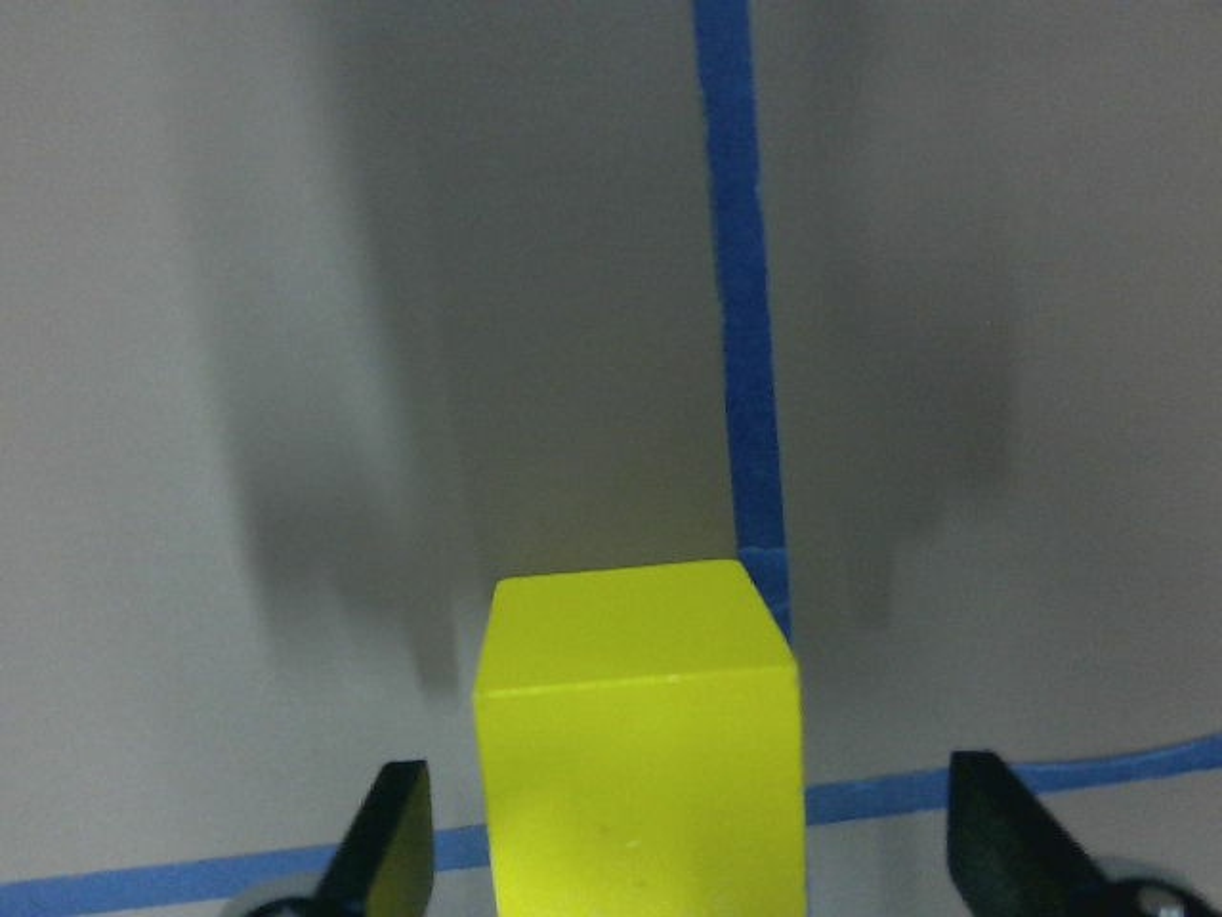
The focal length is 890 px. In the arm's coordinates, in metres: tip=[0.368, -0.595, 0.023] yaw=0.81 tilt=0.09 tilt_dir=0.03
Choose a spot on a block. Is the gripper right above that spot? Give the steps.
Block: at (638, 717)
Spot straight below the gripper: (684, 779)
Error right in the picture ≈ -0.009 m
Error up in the picture ≈ 0.023 m
Picture right, in the arm's axes = (cos(yaw), sin(yaw)) = (cos(0.81), sin(0.81)) = (0.689, 0.724)
Picture up, in the arm's axes = (-sin(yaw), cos(yaw)) = (-0.724, 0.689)
Move = error right * picture right + error up * picture up = -0.009 * (0.689, 0.724) + 0.023 * (-0.724, 0.689) = (-0.023, 0.009) m
Target = tip + move = (0.368, -0.595) + (-0.023, 0.009) = (0.345, -0.586) m
Distance to move = sqrt((-0.023)^2 + 0.009^2) = 0.025 m
Lined up (within 0.02 m)? 0.025 >= 0.02, so no
